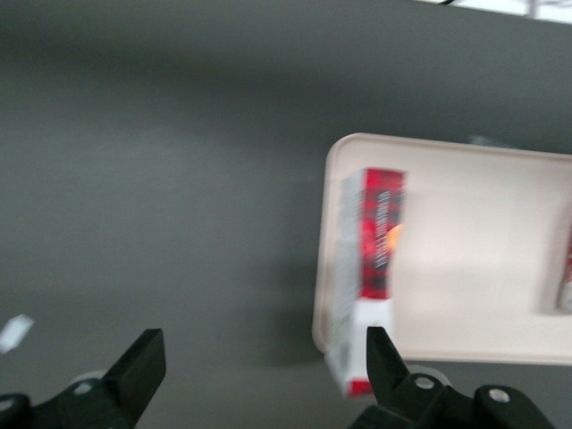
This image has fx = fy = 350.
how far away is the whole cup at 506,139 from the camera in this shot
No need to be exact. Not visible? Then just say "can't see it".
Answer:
can't see it
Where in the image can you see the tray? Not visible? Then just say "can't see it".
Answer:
466,269
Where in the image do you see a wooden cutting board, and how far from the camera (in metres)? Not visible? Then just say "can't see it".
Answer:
can't see it
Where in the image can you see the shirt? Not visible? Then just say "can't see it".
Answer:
can't see it
